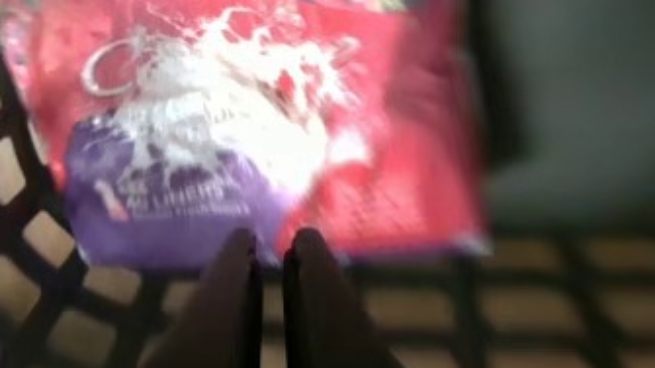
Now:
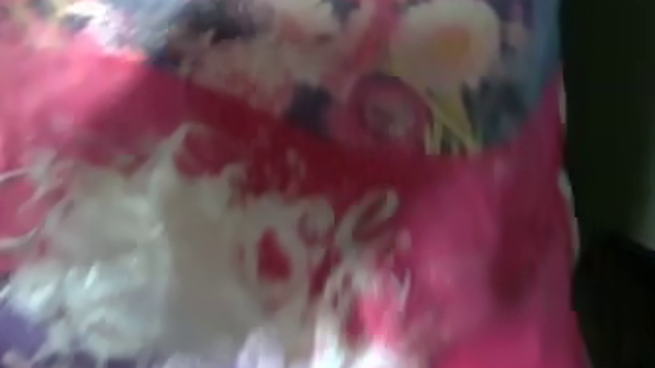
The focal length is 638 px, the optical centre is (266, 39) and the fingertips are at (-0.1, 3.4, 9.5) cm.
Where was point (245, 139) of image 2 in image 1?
[268, 8]
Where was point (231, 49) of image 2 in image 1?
out of view
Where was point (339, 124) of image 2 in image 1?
out of view
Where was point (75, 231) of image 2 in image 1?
[158, 80]
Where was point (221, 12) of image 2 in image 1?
out of view
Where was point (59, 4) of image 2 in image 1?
out of view
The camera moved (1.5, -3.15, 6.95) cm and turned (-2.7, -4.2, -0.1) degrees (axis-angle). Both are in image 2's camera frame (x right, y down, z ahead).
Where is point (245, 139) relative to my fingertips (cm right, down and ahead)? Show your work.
In image 1: (268, 8)
Lens distortion: small
Corrected for the turn = (268, 8) rotated by (2.7, 4.2, 0.1) degrees = (315, -22)
Disparity in y = -22 - 139 = -161 px
Pixels from centre = -22 - 39 = -61 px
Depth = (focal length · move down - pixels from centre · move ahead) / disparity = (638 · (-3.15) - (-61) · 6.95) / (-161) = (-2009.7 - (-423.95)) / (-161) = -1585.75 / (-161) = 9.8 cm
Right of the camera = (x - centre x) · depth / focal length = (245 - 266) · 9.8 / 638 = -0.3 cm
Down from the camera = (y - centre y) · depth / focal length = (139 - 39) · 9.8 / 638 = 1.5 cm
Offset = (right, down, depth) - fingertips = (-0.3, 1.5, 9.8) - (-0.1, 3.4, 9.5) = (-0.2, -1.9, 0.3) cm
If I closed now, would that point be between the fingertips? maybe
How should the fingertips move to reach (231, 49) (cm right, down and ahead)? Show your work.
In image 1: out of view, so can't triangulate
Depth by eye ≈ 9.4 cm
Right of the camera = (x - centre x) · depth / focal length = (231 - 266) · 9.4 / 638 = -0.5 cm
Down from the camera = (y - centre y) · depth / focal length = (49 - 39) · 9.4 / 638 = 0.1 cm
Offset = (right, down, depth) - fingertips = (-0.5, 0.1, 9.4) - (-0.1, 3.4, 9.5) = (-0.4, -3.3, -0.1) cm
If I closed now, would that point be between the fingertips? no
